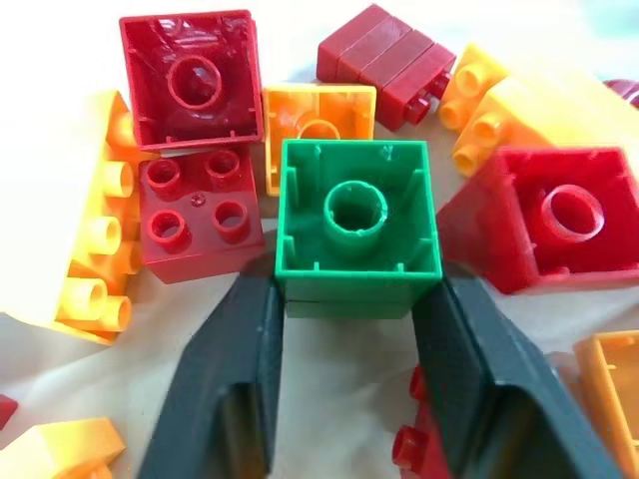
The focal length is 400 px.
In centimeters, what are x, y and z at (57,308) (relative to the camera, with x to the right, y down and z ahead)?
(-5.6, 1.4, 8.3)

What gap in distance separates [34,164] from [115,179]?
0.067 feet

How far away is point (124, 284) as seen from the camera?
0.109 m

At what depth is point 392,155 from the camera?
8.4 cm

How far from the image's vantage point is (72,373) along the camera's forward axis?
104mm

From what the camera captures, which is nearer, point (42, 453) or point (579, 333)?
point (42, 453)

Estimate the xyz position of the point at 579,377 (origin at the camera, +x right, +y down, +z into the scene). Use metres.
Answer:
(0.065, 0.034, 0.097)

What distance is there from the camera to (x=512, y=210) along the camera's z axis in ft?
0.269

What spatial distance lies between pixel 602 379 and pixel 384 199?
0.062 meters

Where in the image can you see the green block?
(358, 230)

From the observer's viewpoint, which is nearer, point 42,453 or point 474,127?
point 42,453

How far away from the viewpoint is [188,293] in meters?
0.112

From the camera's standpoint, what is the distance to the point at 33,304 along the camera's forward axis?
8.2cm

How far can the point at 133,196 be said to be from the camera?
0.108 m

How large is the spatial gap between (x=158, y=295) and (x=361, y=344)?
0.059 meters

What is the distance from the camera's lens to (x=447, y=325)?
0.070m

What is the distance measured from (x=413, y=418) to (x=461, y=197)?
0.058 meters
